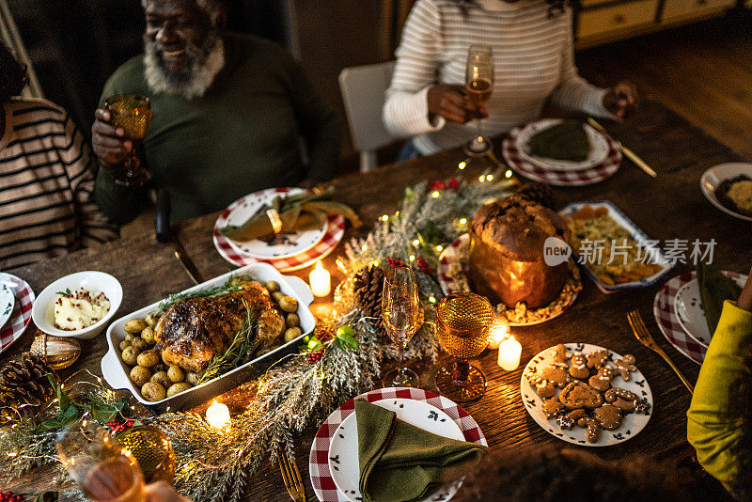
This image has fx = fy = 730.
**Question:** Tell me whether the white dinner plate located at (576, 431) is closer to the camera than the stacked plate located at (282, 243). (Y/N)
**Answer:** Y

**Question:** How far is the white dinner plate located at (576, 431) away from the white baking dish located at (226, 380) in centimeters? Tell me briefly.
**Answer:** ~59 cm

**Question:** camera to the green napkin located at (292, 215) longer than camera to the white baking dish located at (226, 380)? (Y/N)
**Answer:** Y

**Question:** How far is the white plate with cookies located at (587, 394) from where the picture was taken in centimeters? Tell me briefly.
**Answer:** Depth: 125 cm.

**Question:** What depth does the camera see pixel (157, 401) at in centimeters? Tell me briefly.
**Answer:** 120 cm from the camera.

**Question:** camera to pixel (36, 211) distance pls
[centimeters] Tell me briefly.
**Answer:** About 175 cm.

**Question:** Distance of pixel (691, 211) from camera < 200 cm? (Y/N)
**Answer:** Y

